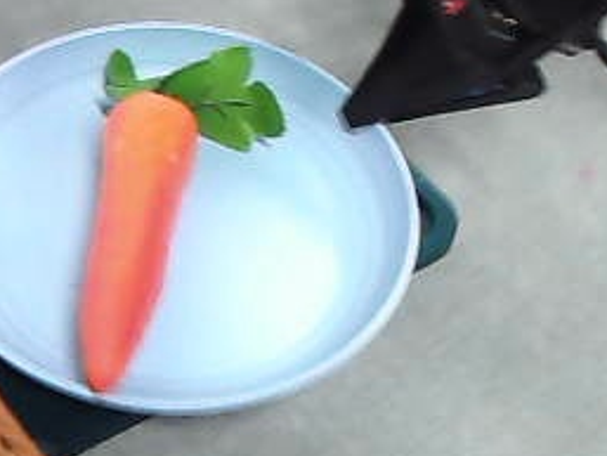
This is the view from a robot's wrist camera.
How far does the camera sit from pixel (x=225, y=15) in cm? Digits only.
61.8
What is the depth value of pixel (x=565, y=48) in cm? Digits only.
44.7
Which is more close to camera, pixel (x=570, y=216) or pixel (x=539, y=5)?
pixel (x=539, y=5)
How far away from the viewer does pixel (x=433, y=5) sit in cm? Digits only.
44.7
